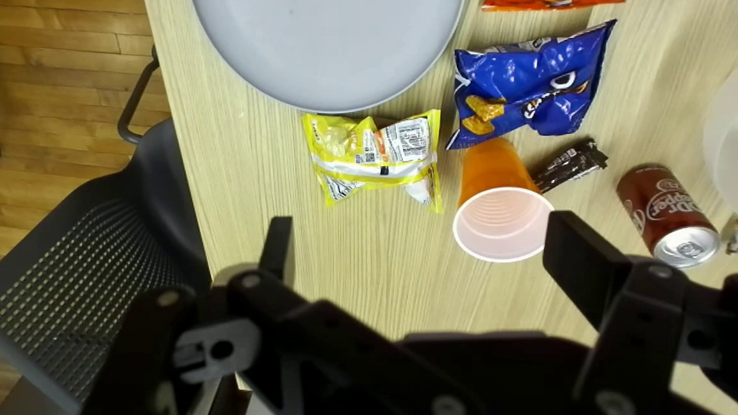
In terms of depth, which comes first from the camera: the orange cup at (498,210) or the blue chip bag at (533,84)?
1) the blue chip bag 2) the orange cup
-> 1
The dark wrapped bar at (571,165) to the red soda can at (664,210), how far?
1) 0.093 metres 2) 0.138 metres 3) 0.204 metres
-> 1
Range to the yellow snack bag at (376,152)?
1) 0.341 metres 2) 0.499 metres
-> 2
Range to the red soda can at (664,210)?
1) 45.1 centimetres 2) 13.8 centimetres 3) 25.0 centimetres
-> 1
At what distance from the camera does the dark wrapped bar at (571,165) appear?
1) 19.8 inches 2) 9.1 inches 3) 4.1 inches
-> 1
